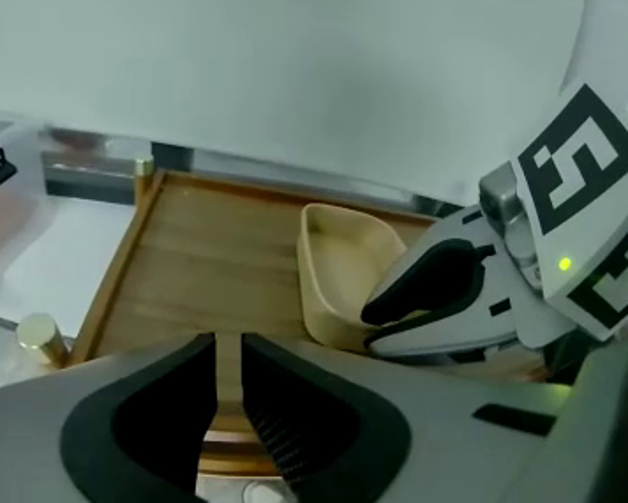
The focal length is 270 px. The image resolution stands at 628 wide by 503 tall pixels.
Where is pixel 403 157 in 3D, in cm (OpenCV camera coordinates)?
(20.3, -19.7, 57.9)

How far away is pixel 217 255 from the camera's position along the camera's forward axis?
25.9 cm

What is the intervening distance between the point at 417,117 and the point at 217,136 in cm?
41.2

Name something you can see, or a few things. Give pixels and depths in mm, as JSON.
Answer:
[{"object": "container", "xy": [346, 262], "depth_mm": 328}]

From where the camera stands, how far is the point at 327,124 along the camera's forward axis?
49.4 centimetres

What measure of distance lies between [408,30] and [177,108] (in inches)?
18.03

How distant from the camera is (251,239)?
0.30 m

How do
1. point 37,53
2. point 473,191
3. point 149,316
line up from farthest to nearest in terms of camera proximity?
point 473,191 > point 37,53 > point 149,316

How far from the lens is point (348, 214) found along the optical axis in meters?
0.34

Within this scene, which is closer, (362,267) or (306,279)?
(306,279)

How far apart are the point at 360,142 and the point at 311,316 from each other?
423mm

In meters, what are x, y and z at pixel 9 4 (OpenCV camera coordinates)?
(-0.534, -0.457, 0.141)

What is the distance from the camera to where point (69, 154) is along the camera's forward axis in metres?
0.51

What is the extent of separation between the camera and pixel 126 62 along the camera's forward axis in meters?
0.32

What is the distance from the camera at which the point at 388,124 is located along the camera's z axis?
0.52 m

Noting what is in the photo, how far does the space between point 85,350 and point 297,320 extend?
0.562 ft

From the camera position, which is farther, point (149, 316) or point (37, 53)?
point (37, 53)

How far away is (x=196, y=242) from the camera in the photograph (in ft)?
0.84
